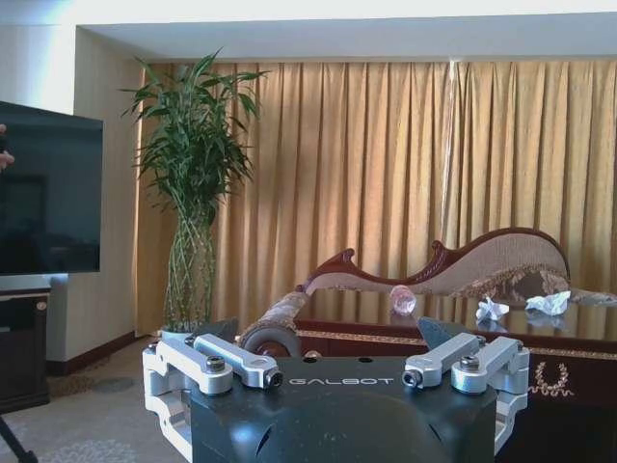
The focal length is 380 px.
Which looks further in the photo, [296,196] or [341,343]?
[296,196]

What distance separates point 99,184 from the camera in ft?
7.655

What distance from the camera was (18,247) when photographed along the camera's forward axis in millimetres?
2035

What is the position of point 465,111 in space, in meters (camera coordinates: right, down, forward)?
(1.198, -0.973, 2.924)

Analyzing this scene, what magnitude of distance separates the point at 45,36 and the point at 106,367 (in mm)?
2231

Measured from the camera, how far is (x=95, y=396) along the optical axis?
219.8 centimetres

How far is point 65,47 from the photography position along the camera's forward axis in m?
2.426

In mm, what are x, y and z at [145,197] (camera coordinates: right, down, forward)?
(-1383, -334, 3167)

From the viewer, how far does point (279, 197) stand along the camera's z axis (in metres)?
3.088

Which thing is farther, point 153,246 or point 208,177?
point 153,246

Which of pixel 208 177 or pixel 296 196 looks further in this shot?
pixel 296 196

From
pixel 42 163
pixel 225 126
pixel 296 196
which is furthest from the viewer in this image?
pixel 296 196

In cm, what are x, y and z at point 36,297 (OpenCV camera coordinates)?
(-146.5, 32.2, 201.0)

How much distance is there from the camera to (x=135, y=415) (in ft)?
6.636

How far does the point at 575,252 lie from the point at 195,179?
9.193 ft

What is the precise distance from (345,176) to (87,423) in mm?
2303

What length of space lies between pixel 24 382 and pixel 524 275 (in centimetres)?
280.3

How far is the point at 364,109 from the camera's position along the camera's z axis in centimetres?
299.3

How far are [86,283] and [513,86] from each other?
346.1 cm

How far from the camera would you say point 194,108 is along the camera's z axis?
2.486 meters

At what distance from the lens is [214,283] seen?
3.108m

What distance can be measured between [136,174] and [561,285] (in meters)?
3.096

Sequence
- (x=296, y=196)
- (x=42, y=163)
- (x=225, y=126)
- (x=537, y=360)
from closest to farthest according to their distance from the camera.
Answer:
(x=537, y=360)
(x=42, y=163)
(x=225, y=126)
(x=296, y=196)
